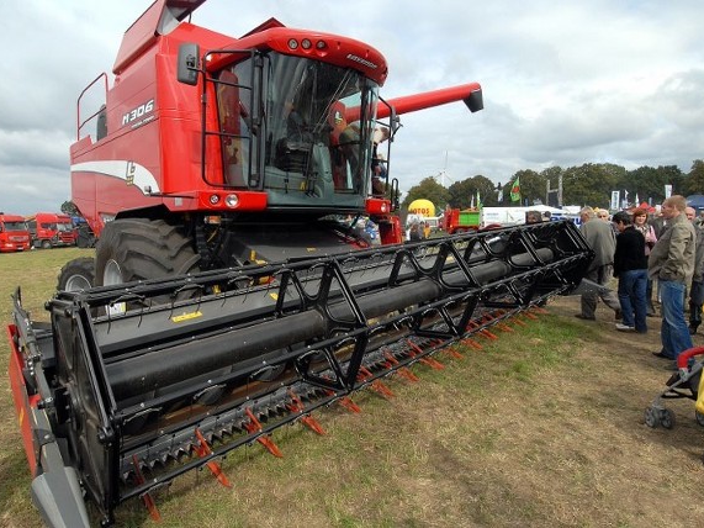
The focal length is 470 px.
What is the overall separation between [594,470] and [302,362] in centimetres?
169

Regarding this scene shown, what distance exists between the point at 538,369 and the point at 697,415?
115 cm

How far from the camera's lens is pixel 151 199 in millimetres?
4031

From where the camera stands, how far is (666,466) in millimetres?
2478

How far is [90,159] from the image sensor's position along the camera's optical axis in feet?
18.3

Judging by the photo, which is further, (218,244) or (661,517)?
(218,244)

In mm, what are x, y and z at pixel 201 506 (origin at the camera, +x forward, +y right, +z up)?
(2131, -681, -1099)

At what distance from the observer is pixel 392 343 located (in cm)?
353

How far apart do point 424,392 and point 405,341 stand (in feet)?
1.49

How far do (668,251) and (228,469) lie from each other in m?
4.04

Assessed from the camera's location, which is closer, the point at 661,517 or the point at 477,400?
the point at 661,517

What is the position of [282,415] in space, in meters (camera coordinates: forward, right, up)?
(2.67, -0.39, -0.86)

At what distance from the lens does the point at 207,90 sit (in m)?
3.80

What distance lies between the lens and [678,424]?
2.95 meters

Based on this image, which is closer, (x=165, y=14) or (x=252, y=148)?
(x=252, y=148)

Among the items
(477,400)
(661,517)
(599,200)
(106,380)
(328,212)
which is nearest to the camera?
(106,380)

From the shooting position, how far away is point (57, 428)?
1.99 meters

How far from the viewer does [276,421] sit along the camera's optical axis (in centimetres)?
252

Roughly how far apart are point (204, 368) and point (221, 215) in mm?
1645

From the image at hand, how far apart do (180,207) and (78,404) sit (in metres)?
1.88

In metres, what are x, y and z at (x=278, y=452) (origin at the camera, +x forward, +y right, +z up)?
(2.50, -0.39, -1.00)

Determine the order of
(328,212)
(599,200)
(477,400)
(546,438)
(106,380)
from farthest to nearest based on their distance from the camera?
1. (599,200)
2. (328,212)
3. (477,400)
4. (546,438)
5. (106,380)

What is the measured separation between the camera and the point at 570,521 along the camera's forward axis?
6.72 feet
